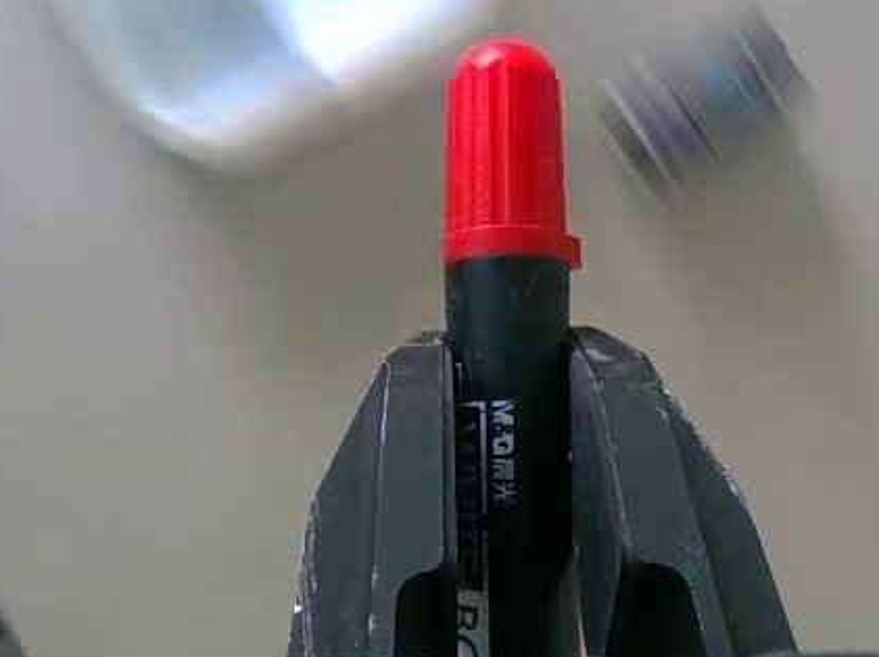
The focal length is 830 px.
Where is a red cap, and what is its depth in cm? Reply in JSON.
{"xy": [504, 105], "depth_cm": 12.3}
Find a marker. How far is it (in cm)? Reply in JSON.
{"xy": [512, 255], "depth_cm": 11.7}
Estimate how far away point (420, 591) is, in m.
0.080
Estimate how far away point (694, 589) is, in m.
0.078
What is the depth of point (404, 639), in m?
0.076
